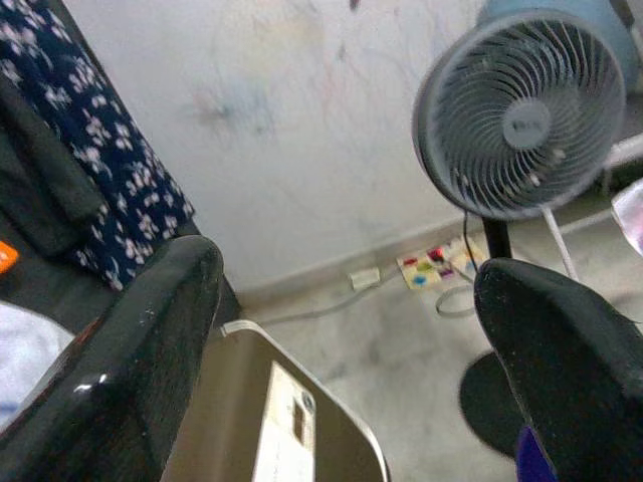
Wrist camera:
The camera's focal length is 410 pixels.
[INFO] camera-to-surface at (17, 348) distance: 26.6 cm
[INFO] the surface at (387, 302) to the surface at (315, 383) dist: 97.0 cm
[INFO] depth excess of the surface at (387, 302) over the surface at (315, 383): 94.4 cm
